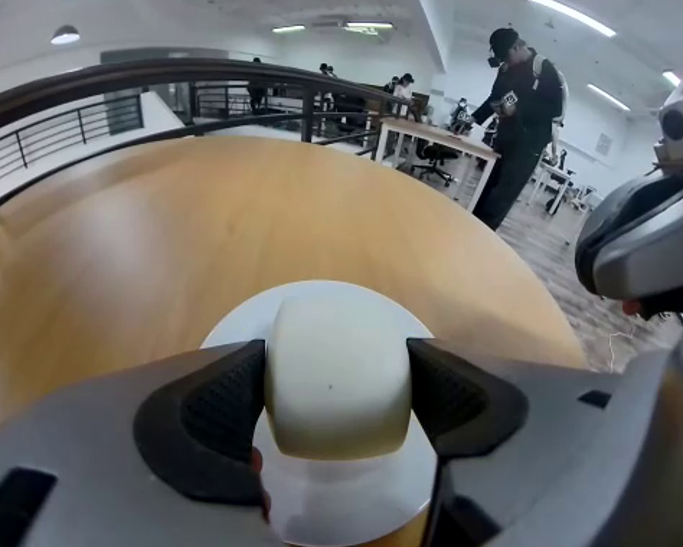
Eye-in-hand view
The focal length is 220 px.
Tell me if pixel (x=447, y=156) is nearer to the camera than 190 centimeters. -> No
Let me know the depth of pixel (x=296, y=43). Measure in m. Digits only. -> 3.797
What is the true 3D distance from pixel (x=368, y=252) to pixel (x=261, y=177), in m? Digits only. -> 0.216
